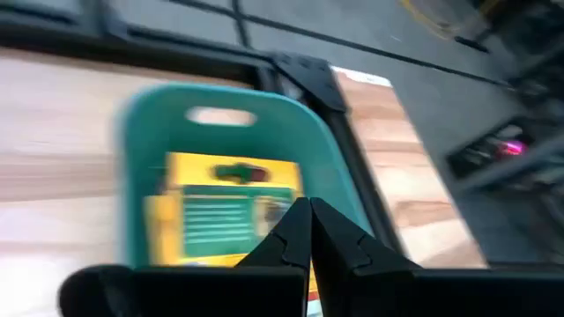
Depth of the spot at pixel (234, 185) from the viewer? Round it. 15 cm.
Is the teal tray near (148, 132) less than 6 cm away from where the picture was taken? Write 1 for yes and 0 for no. 0
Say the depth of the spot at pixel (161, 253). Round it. 12 cm.
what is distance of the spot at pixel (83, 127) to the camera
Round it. 16 cm.
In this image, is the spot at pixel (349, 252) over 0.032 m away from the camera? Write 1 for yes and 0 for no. 1
